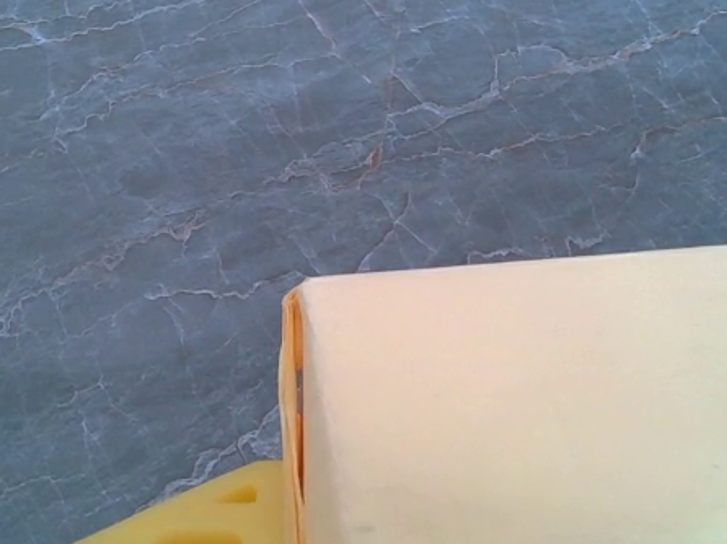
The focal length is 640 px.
Euclidean the paper box located at <553, 422>–pixel <594, 404> (m): 0.005
the paper box located at <553, 422> observed depth (m): 0.064
pixel <615, 100> → pixel <185, 30> length (m): 0.161
pixel <395, 160> range from camera (m): 0.220
estimated 3D distance, pixel <693, 111> to pixel <292, 20> (m): 0.153
pixel <594, 404> camera distance (m): 0.066
